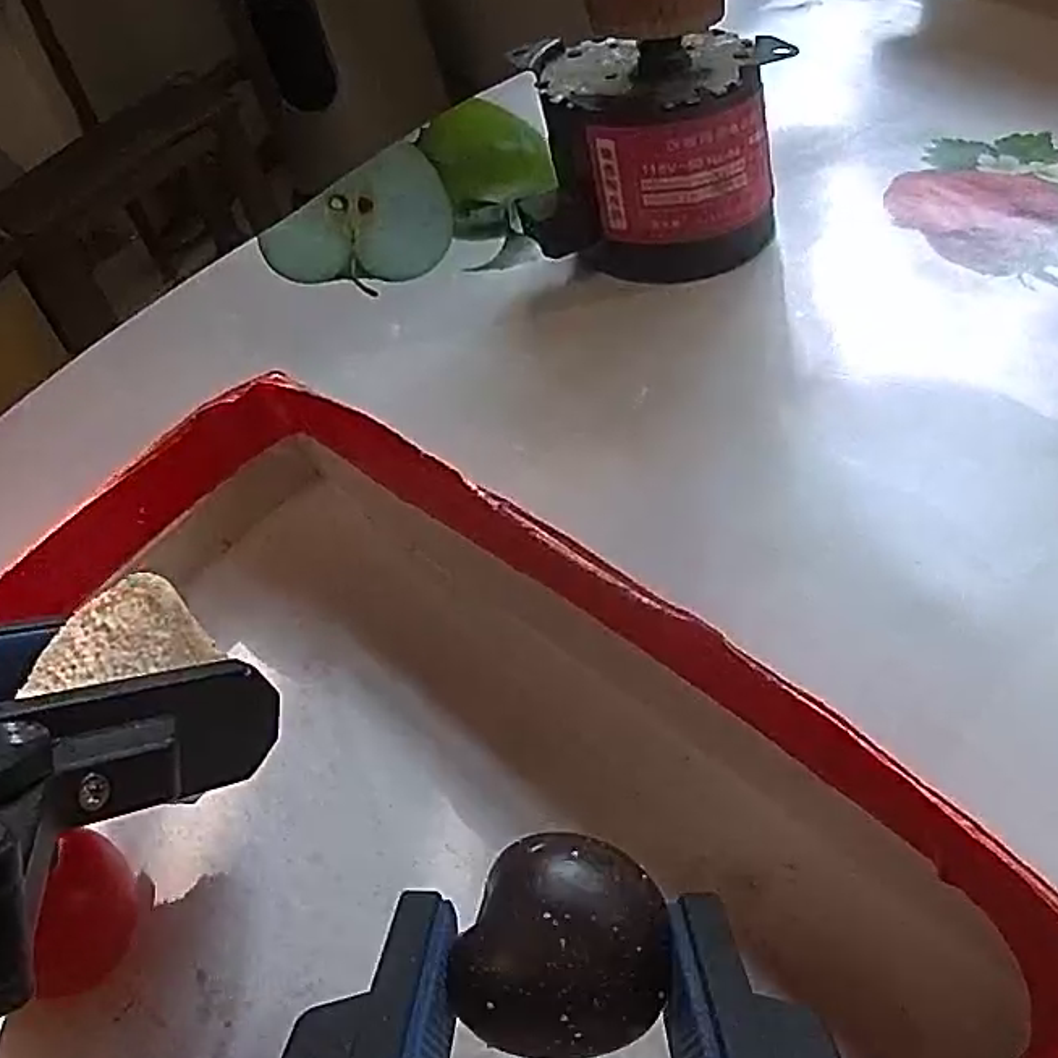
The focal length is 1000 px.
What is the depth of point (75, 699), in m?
0.125
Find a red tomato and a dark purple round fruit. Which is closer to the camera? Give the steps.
Red tomato: at (99, 898), depth ≈ 15.6 cm
Dark purple round fruit: at (557, 971), depth ≈ 11.0 cm
Comparison: 11.0 < 15.6
Closer to the camera: dark purple round fruit
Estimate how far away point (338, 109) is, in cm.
162.5
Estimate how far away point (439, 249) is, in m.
0.271
